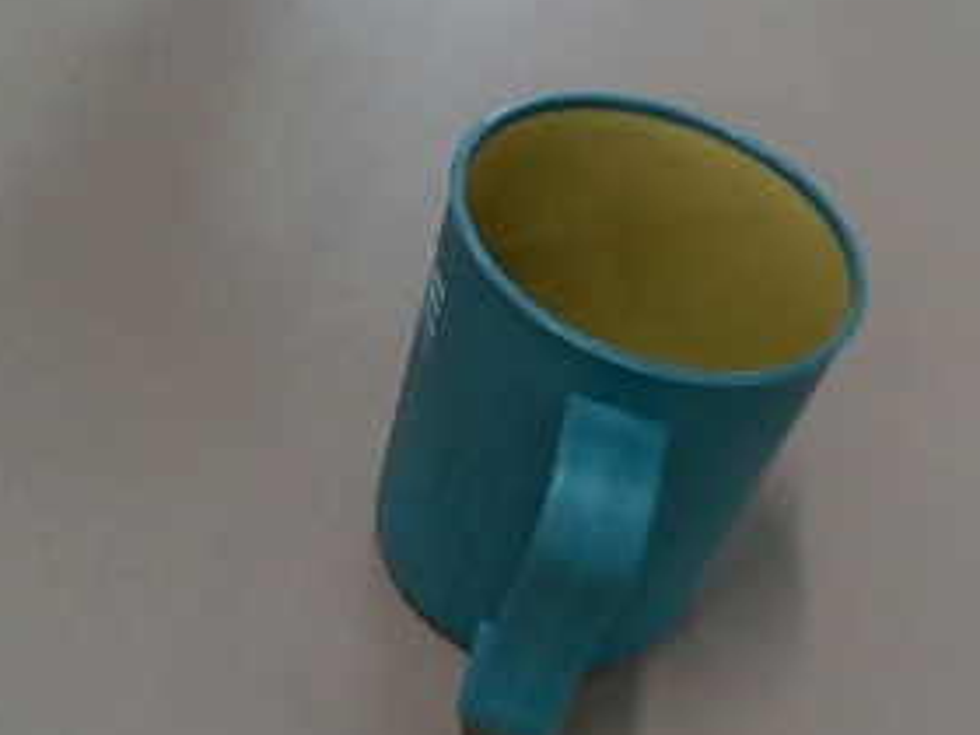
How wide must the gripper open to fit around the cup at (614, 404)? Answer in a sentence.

A grasp on the cup at (614, 404) requires a jaw opening of about 2.8 in.

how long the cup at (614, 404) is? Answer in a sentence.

The length of the cup at (614, 404) is about 4.6 in.

